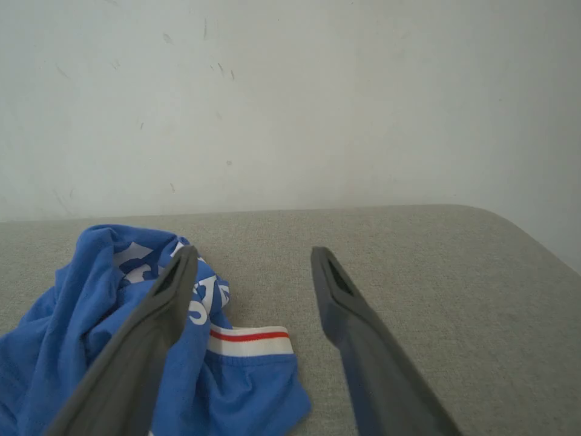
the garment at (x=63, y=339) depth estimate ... 0.178m
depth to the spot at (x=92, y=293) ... 0.192m
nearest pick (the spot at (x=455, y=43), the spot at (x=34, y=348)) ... the spot at (x=34, y=348)
